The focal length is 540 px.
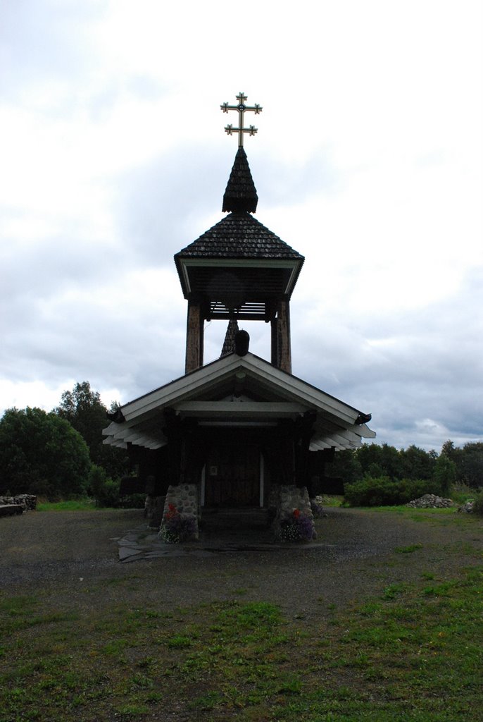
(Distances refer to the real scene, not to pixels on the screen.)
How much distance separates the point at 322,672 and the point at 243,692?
2.12 feet

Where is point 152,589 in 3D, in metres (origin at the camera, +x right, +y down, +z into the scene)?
(-1.09, 2.80, 6.61)

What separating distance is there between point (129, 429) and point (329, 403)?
3.76 metres

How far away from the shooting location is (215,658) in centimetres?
431

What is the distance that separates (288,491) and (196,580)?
340 centimetres

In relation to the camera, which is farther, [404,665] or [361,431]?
[361,431]

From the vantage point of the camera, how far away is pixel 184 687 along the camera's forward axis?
12.5 ft

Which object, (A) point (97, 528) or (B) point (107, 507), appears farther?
(B) point (107, 507)

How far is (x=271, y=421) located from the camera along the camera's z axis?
420 inches

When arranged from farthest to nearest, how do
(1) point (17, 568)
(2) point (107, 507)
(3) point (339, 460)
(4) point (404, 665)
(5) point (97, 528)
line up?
(3) point (339, 460) → (2) point (107, 507) → (5) point (97, 528) → (1) point (17, 568) → (4) point (404, 665)

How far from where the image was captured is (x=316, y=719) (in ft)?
10.8

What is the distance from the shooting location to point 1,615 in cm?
563

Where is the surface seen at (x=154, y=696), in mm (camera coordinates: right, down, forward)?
(-591, 2274, 3668)

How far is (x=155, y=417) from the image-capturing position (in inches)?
393

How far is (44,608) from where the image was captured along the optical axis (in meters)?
5.91

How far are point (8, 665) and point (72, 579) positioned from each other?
3.28 meters

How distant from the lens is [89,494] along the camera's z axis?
1347 inches

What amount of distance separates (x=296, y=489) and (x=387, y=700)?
660 cm

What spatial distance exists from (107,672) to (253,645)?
123 centimetres

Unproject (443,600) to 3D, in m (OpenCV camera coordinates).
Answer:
(2.14, 2.54, 5.73)

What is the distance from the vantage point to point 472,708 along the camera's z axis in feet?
10.9

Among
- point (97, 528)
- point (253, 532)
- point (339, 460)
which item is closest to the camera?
point (253, 532)

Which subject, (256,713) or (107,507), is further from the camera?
(107,507)
